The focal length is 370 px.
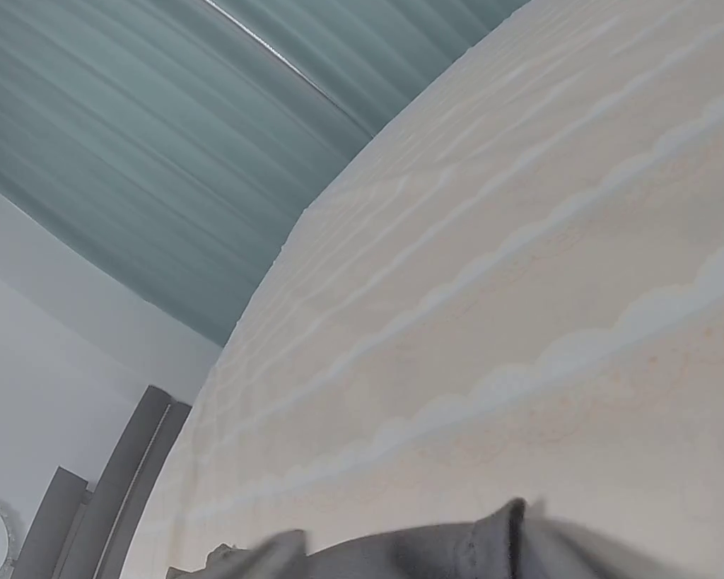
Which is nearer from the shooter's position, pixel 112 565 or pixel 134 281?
pixel 112 565

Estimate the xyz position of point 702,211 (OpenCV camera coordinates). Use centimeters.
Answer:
(11.2, -3.1, 9.2)

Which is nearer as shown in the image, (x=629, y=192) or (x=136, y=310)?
(x=629, y=192)

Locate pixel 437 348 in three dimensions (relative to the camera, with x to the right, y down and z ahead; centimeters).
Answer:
(3.5, 2.7, 16.5)

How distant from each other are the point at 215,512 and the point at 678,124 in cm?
38.9

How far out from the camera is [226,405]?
17.37 inches

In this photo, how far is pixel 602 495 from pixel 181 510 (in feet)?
1.383

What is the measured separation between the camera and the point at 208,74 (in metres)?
1.373

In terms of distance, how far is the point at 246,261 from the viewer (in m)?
1.940

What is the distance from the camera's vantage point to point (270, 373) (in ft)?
1.180

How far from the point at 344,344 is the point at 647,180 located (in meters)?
0.203

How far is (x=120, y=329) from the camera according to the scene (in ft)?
6.418

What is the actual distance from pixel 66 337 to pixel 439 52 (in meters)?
2.289

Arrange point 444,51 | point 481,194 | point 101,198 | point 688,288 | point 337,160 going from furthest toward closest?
point 101,198 → point 337,160 → point 444,51 → point 481,194 → point 688,288

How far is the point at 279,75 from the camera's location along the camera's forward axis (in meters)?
1.353

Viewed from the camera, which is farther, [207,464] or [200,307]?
[200,307]

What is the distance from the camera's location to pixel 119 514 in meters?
1.412

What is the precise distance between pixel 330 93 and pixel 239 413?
4.401 feet

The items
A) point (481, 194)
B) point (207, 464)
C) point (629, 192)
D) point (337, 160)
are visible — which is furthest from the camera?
point (337, 160)

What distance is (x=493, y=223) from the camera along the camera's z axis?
19.8 centimetres

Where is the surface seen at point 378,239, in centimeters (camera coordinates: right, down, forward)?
(1.5, -4.7, 34.9)

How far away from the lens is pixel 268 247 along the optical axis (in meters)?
1.871

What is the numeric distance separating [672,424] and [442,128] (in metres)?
0.456
